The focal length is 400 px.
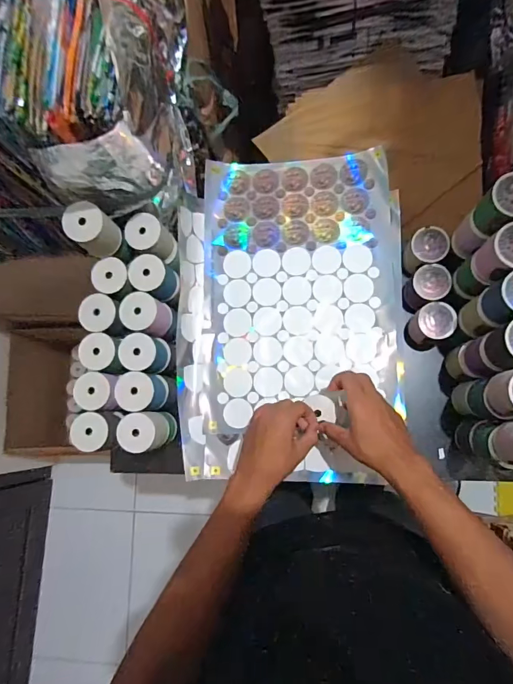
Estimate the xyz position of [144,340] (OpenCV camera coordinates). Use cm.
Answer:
(-16.3, 0.1, 58.1)

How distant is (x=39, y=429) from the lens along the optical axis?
4.304 feet

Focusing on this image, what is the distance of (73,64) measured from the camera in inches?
17.30

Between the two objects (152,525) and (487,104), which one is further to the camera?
(152,525)

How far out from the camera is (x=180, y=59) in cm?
59.9

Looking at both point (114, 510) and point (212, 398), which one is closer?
point (212, 398)

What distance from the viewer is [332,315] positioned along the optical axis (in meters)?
0.673

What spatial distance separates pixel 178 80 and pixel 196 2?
1.441 ft

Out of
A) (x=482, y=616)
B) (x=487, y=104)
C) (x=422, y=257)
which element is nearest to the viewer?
(x=482, y=616)

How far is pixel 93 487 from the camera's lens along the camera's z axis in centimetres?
141.9

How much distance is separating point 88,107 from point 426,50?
75.2 centimetres

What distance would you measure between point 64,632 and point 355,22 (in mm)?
1986

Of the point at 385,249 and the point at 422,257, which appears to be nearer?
the point at 422,257

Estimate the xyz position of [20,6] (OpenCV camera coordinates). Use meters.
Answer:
(-0.245, -0.345, 0.443)

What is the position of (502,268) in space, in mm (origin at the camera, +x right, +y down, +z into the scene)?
(302, -88, 486)

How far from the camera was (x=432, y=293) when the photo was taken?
1.978 feet

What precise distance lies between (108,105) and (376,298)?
459 millimetres

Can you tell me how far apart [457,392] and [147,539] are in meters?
1.222

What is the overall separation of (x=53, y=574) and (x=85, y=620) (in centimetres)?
20.8

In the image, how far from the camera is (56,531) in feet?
4.633

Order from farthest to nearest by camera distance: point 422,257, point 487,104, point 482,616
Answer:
point 487,104 → point 422,257 → point 482,616

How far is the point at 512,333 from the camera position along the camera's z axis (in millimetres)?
457

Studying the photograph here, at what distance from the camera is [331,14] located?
2.707 feet
